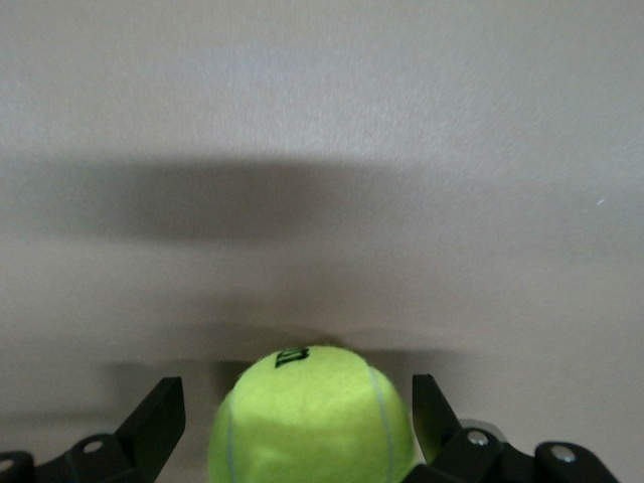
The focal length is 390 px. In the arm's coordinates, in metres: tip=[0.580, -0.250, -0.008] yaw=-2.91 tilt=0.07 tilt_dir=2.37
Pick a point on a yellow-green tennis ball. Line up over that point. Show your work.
Yellow-green tennis ball: pixel (312, 415)
Where the gripper would land: (298, 384)
Error right in the image ≈ 0.005 m
Error up in the image ≈ 0.012 m (measured parallel to the ground, though from here the point appears below the landing spot)
Image right, in the arm's axes = (cos(yaw), sin(yaw)) = (cos(-2.91), sin(-2.91)) = (-0.973, -0.230)
Image up, in the arm's axes = (-sin(yaw), cos(yaw)) = (0.230, -0.973)
Move = error right × image right + error up × image up = 0.005 × (-0.973, -0.230) + 0.012 × (0.230, -0.973) = (-0.002, -0.013) m
Target = tip + move = (0.580, -0.250) + (-0.002, -0.013) = (0.578, -0.263) m
Distance to move = √((-0.002)² + (-0.013)²) = 0.013 m
Lined up before moving (within 0.02 m)? 0.013 < 0.02, so yes
